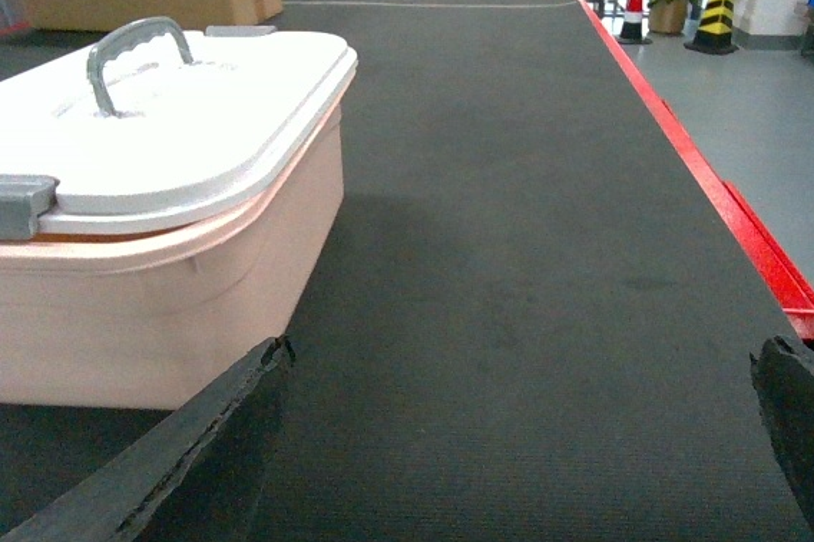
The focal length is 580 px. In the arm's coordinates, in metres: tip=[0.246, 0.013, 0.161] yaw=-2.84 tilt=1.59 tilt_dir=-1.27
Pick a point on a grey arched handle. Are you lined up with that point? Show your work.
Grey arched handle: pixel (138, 32)
Spot straight below the gripper: below the image
Error right in the image ≈ -0.236 m
Error up in the image ≈ 0.318 m
Image right, in the arm's axes = (cos(yaw), sin(yaw)) = (cos(-2.84), sin(-2.84)) = (-0.955, -0.297)
Image up, in the arm's axes = (-sin(yaw), cos(yaw)) = (0.297, -0.955)
Move = error right × image right + error up × image up = -0.236 × (-0.955, -0.297) + 0.318 × (0.297, -0.955) = (0.320, -0.234) m
New position = tip + move = (0.246, 0.013) + (0.320, -0.234) = (0.566, -0.221) m
Length of the move = √(0.320² + (-0.234)²) = 0.396 m
Lined up (within 0.02 m)? 0.396 ≥ 0.02, so no
